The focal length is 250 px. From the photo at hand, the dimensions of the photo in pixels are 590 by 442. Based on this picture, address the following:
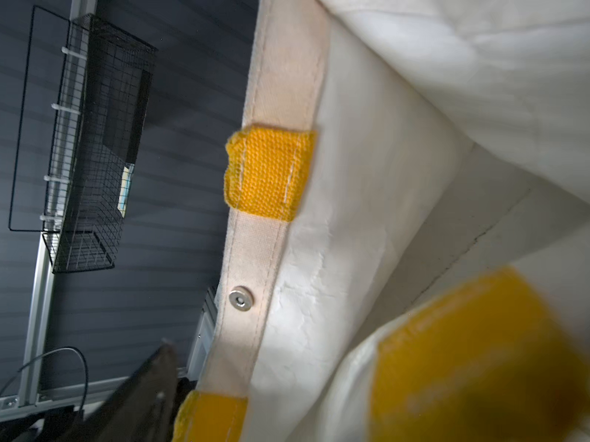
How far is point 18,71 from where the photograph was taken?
0.376 m

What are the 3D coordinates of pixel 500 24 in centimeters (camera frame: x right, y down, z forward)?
(5.4, -4.8, 6.8)

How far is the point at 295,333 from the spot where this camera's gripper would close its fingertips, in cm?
3.3

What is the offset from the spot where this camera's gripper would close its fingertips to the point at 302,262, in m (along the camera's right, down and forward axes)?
(0.009, -0.031, 0.022)

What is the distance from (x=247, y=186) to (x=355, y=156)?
47mm

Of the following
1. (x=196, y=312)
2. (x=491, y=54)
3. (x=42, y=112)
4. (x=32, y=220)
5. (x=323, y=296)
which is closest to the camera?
(x=491, y=54)

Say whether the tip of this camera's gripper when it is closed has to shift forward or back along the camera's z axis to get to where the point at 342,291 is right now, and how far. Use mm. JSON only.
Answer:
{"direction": "forward", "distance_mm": 31}

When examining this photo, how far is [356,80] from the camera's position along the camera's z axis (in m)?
0.094

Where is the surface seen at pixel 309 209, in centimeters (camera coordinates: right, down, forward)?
(0.6, -0.5, 10.8)

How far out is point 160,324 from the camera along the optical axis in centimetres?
69.2

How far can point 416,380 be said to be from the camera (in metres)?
0.093

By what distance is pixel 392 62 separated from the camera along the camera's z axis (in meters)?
0.095

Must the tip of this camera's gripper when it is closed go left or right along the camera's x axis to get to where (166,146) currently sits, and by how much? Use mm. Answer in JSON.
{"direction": "left", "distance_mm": 290}

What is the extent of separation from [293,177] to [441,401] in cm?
8.3

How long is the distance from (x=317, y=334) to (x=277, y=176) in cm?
8.0

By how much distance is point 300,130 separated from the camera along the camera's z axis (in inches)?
3.75

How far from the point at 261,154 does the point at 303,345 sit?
0.093 metres

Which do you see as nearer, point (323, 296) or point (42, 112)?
point (323, 296)

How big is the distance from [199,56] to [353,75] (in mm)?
566

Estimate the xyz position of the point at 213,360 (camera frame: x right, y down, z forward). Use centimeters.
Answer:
(-4.2, 6.6, 12.5)

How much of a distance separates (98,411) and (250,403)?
89 mm

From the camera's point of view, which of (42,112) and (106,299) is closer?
(42,112)

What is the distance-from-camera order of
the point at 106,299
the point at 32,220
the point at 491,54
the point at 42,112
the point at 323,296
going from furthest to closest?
the point at 106,299, the point at 32,220, the point at 42,112, the point at 323,296, the point at 491,54

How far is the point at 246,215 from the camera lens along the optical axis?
0.352ft

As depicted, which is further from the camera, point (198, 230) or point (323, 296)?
point (198, 230)

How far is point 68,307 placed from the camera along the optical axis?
548 millimetres

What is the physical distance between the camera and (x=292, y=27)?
0.085 m
